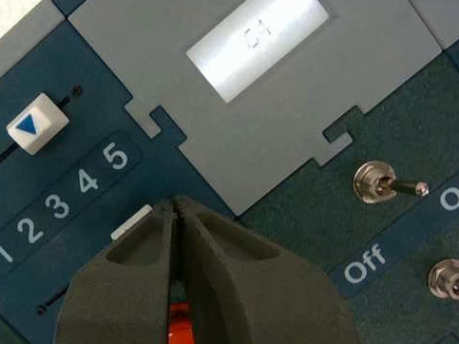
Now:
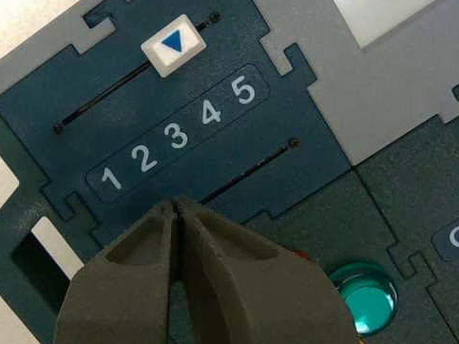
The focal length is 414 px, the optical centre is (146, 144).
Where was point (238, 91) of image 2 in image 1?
[110, 158]
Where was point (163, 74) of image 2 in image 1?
[32, 151]
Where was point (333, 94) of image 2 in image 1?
[204, 150]
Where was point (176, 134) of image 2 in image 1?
[57, 205]
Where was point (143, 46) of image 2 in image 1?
[8, 127]
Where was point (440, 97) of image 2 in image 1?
[312, 141]
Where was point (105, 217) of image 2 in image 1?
[1, 289]
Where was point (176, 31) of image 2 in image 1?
[30, 113]
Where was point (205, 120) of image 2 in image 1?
[83, 188]
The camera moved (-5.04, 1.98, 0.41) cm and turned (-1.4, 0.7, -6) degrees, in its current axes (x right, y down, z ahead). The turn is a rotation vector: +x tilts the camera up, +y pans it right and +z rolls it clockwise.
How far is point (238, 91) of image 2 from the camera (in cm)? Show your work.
In image 1: (110, 158)
Lens distortion: small
Without the rotation = (110, 158) rotated by (1.4, -0.7, 6) degrees = (104, 144)
Parallax in x = 104 − 238 = -134 px
Pixels from centre = 104 − 146 = -42 px
Depth = (focal length × move right − pixels from centre × move ahead) ÷ parallax = (414 × (-5.04) − (-42) × 0.41) ÷ (-134) = (-2086.56 − (-17.22)) ÷ (-134) = -2069.34 ÷ (-134) = 15.4 cm
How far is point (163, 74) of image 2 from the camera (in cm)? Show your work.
In image 1: (32, 151)
Lens distortion: small
Without the rotation = (32, 151) rotated by (1.4, -0.7, 6) degrees = (27, 129)
Parallax in x = 27 − 163 = -136 px
Pixels from centre = 27 − 146 = -119 px
Depth = (focal length × move right − pixels from centre × move ahead) ÷ parallax = (414 × (-5.04) − (-119) × 0.41) ÷ (-136) = (-2086.56 − (-48.79)) ÷ (-136) = -2037.77 ÷ (-136) = 15.0 cm
